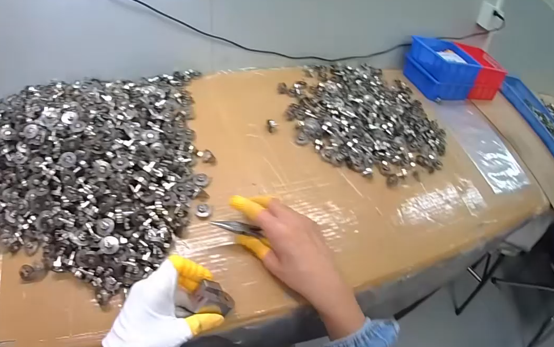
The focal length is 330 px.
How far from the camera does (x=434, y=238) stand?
456mm

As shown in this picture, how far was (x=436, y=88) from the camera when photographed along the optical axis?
2.423 ft

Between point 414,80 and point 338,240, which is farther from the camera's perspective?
point 414,80

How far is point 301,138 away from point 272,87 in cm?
17.1

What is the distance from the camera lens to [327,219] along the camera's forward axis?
446 millimetres

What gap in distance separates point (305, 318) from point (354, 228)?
13.9 cm

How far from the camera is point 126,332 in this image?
255 mm

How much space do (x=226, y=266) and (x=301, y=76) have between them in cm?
46.5

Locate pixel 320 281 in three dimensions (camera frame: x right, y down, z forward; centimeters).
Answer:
(5.2, 11.6, 34.7)

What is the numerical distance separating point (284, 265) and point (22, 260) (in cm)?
33.7

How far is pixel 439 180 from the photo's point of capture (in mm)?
557

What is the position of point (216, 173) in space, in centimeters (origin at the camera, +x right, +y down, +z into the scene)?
(-8.8, 0.0, 47.2)

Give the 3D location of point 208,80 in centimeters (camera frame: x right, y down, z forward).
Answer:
(-13.2, -19.3, 63.9)

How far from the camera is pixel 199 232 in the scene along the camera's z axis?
40.1 centimetres

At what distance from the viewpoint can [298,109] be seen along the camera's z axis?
0.593m

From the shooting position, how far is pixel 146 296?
273mm

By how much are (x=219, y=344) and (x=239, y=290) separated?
0.085m

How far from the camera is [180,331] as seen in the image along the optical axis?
27.6 cm

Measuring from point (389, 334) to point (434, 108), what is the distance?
0.596 m
